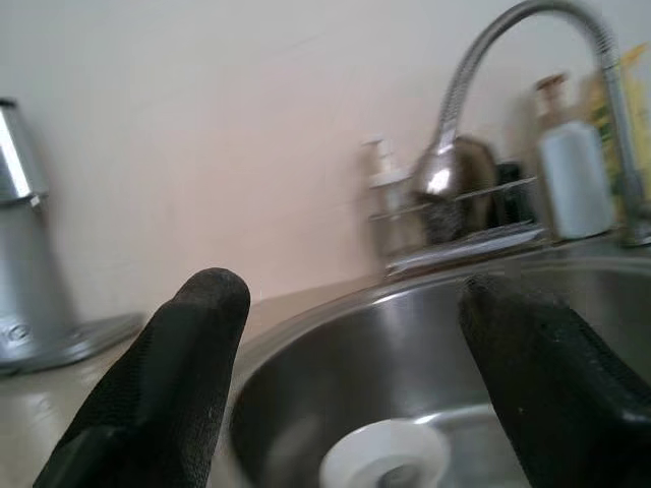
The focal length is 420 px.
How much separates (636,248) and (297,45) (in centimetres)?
48.0

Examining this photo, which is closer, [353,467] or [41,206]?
[353,467]

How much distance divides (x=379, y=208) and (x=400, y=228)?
38 millimetres

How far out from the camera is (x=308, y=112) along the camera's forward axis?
59.0 cm

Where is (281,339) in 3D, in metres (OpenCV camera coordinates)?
(-0.050, 0.102, 0.440)

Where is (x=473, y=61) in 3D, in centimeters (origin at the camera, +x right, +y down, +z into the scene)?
(12.2, -15.2, 34.8)

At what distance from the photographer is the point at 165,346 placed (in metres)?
0.068

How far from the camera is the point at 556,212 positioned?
0.487m

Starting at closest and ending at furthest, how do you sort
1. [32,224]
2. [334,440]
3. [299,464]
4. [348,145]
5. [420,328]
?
[299,464], [334,440], [420,328], [348,145], [32,224]

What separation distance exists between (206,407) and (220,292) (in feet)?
0.075

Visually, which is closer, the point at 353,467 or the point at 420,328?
the point at 353,467

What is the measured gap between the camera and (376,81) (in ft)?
1.839

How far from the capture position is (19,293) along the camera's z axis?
63.3 centimetres

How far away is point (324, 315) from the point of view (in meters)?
0.477

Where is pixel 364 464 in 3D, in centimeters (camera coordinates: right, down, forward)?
(3.7, 22.2, 41.5)

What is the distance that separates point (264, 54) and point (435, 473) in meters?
0.560

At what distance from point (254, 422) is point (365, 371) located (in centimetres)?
15.7

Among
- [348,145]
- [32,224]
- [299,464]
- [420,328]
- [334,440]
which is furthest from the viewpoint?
[32,224]

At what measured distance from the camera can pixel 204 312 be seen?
0.078m

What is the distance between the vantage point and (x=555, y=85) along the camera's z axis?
0.470 m

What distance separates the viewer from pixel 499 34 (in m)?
0.357

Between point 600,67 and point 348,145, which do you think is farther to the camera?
point 348,145

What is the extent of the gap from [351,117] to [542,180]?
0.845 ft
